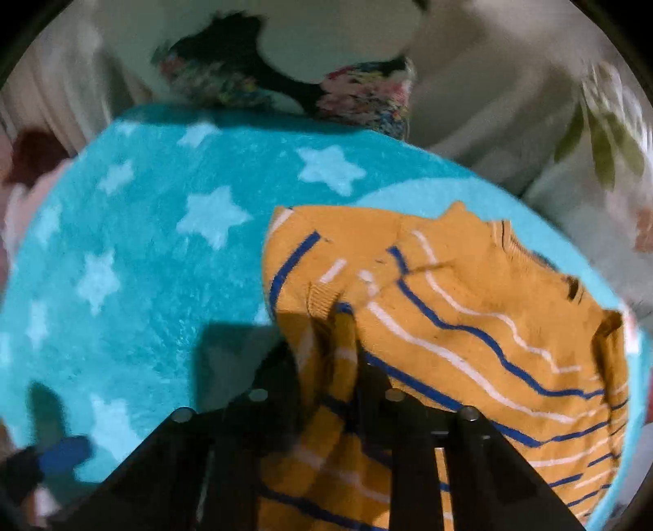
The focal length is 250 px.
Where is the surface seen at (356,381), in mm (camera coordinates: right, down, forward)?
(14, 40, 94)

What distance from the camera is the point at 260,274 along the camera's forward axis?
0.15 meters

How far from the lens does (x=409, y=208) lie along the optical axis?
0.18m

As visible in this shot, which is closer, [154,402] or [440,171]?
[154,402]

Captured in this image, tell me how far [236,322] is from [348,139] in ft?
0.60

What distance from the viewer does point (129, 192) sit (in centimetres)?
17.0

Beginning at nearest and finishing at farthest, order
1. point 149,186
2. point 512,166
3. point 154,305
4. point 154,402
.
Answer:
point 154,402 → point 154,305 → point 149,186 → point 512,166

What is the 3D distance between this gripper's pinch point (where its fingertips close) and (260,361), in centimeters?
3.7

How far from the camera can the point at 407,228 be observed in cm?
15.5

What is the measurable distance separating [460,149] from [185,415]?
1.097ft

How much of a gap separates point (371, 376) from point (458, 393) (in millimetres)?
55

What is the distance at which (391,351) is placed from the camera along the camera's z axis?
0.12 meters

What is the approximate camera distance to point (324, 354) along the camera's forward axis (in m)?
0.11

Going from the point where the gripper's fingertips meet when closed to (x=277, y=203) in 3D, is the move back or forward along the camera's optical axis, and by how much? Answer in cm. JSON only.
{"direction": "forward", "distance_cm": 4.3}

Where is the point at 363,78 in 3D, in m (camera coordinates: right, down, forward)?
(0.034, -0.167, 0.155)

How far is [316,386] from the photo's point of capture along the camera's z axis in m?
0.10

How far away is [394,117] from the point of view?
0.20 metres

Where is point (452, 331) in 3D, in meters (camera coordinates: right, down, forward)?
(0.073, 0.028, 0.126)

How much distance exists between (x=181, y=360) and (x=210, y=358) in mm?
19

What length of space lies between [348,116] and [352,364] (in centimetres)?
21.5

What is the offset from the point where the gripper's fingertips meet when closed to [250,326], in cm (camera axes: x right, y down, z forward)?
(-4.3, -1.0, 1.1)

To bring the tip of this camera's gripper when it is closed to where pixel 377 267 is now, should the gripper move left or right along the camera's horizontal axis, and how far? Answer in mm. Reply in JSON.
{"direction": "right", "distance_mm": 29}

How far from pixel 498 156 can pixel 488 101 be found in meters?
0.07

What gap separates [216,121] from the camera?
8.05 inches

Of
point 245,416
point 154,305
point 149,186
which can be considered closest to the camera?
point 245,416

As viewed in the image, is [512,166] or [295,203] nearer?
[295,203]

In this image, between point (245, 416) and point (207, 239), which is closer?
point (245, 416)
